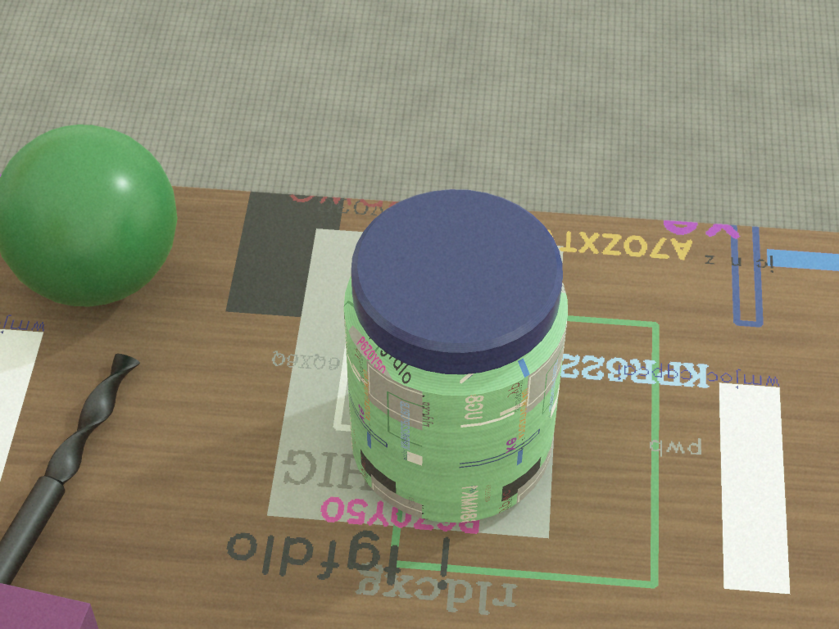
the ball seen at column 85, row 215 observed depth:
22.7 inches
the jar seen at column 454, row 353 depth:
19.3 inches
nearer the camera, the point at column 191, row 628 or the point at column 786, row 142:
the point at column 191, row 628
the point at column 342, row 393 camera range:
23.6 inches
